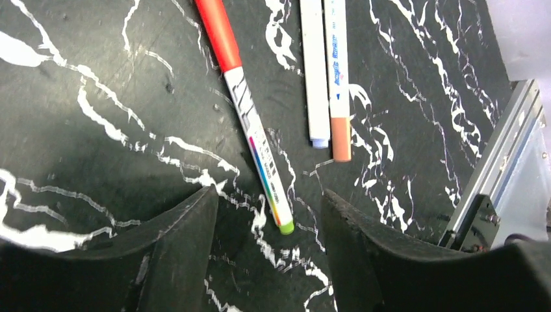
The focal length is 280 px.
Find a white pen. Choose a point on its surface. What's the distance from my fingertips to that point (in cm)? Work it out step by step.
Where the fingertips would meet: at (266, 194), depth ≈ 14.9 cm
White pen: at (310, 26), depth ≈ 17.0 cm
Forward = object depth - fingertip depth = 17.0 - 14.9 = 2.1 cm
Right of the fingertips ≈ 2.7 cm
Down from the fingertips ≈ -9.9 cm
Total distance = √(forward² + right² + down²) = √(2.1² + 2.7² + (-9.9)²) = 10.5 cm
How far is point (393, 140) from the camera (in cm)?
23.3
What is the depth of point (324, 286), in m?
0.205
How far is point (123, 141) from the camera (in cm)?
12.7
